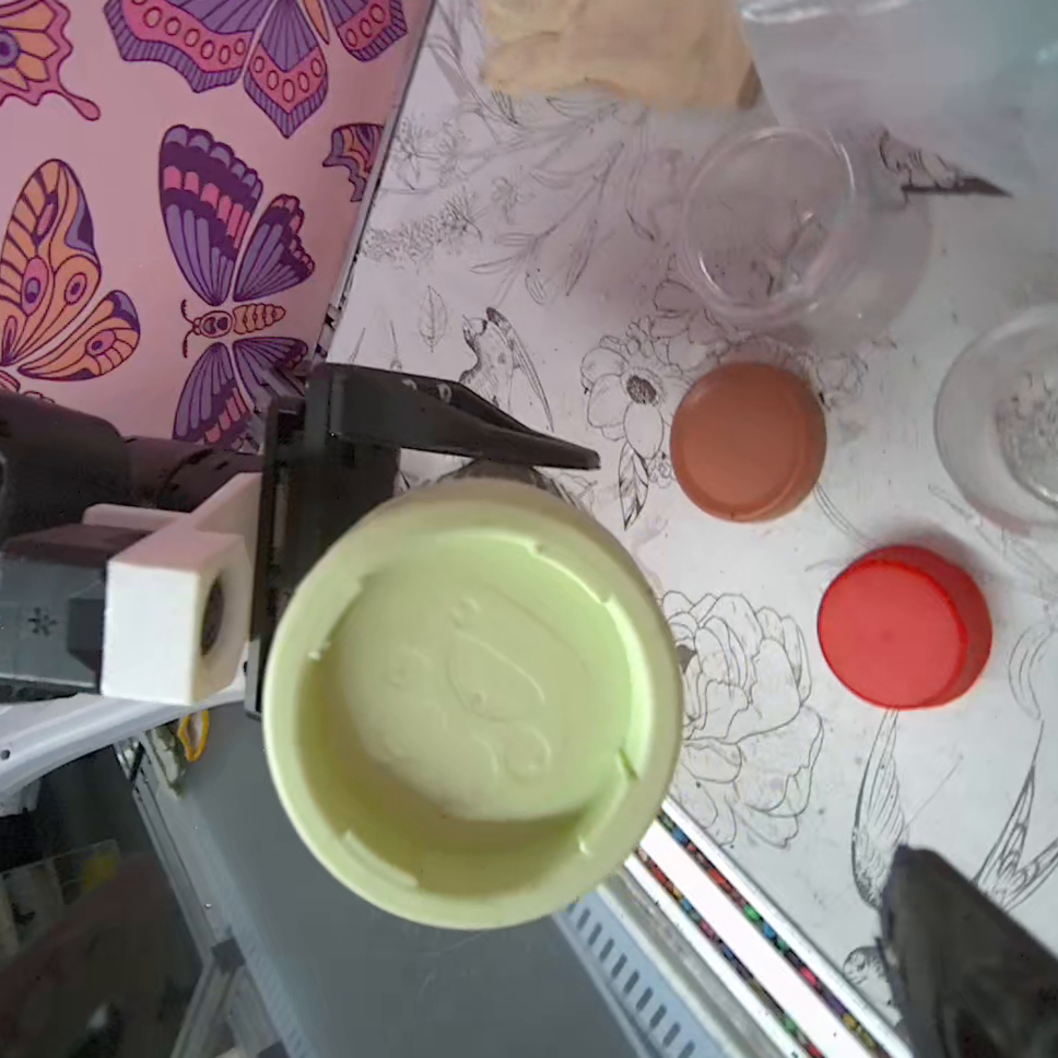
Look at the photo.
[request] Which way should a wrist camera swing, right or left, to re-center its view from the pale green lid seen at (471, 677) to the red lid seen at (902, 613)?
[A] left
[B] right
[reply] B
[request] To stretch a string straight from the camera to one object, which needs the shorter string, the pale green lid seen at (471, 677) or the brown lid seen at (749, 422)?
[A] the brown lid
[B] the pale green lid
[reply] B
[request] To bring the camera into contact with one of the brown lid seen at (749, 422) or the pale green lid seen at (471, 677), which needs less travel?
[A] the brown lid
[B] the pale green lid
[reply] B
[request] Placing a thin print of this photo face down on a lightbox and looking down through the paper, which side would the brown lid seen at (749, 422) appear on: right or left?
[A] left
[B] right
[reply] A
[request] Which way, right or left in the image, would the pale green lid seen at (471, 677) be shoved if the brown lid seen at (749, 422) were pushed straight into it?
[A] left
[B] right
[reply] A
